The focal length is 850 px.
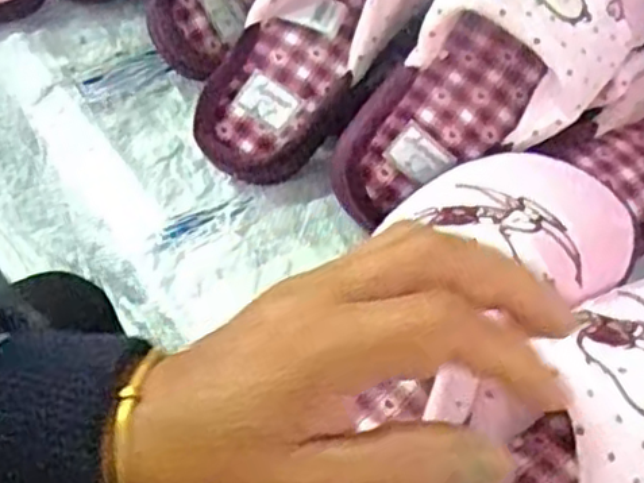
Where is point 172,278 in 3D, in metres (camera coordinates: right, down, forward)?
(-0.081, 0.020, 0.456)

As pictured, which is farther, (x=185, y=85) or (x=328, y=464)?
(x=185, y=85)

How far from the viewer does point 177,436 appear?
26.7 cm

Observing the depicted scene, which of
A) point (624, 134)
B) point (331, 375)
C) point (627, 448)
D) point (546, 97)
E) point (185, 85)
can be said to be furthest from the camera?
point (185, 85)

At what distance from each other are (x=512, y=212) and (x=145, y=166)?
0.218m

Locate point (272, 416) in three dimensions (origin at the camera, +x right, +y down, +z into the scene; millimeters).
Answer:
(-15, 52, 258)

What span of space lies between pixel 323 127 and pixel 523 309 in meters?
0.236

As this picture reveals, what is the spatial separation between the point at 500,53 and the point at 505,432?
8.05 inches

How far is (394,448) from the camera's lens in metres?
0.265

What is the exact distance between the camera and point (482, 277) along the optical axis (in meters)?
0.272

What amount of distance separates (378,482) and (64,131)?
339mm

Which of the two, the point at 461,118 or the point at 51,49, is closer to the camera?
the point at 461,118

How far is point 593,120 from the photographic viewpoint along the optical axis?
49.6 centimetres

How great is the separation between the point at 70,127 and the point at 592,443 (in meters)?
0.345

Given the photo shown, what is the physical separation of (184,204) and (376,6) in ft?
0.500

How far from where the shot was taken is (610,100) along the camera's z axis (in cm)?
48.5

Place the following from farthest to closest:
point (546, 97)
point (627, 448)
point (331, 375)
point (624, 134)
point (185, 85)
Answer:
point (185, 85) > point (624, 134) > point (546, 97) > point (627, 448) > point (331, 375)

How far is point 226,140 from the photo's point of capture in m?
0.478

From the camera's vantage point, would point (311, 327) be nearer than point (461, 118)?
Yes

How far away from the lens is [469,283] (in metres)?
0.272

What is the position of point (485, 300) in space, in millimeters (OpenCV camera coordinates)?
(50, 18, 274)

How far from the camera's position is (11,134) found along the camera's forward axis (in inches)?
23.16

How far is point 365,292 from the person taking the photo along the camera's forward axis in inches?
10.60
